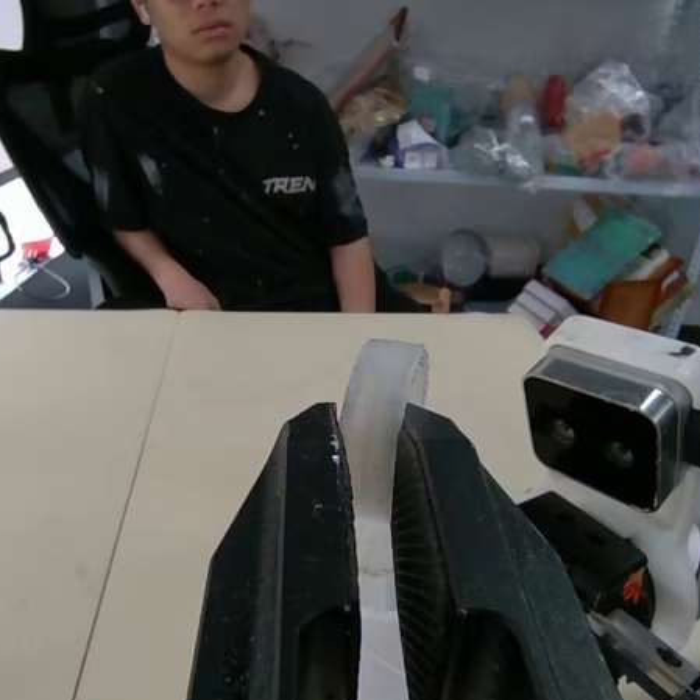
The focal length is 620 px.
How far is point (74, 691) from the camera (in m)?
0.30
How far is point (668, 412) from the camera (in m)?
0.16
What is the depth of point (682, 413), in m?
0.16
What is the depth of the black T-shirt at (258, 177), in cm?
93.0
